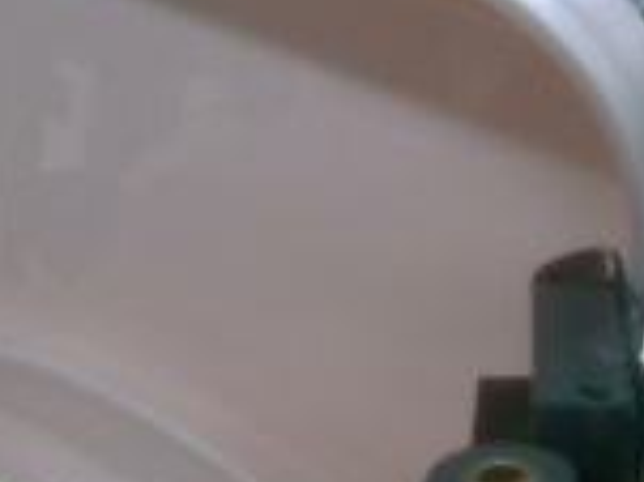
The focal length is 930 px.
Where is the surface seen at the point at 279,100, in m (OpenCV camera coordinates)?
(-0.007, -0.025, 0.173)

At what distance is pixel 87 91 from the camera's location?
0.202m

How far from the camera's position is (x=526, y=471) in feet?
0.224

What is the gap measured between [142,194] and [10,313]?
65mm

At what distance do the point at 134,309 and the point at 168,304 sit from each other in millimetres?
12

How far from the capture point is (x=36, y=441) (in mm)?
252

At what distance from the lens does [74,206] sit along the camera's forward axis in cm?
22.1

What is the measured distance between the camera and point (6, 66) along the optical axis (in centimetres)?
21.3

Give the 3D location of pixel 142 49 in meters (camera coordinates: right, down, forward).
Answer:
(-0.032, -0.036, 0.188)

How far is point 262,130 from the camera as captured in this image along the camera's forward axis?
0.178 metres

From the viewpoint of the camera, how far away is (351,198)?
0.171 meters

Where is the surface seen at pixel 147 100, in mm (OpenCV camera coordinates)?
(-32, -27, 193)

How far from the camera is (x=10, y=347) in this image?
9.90 inches

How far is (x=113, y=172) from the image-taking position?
0.208m
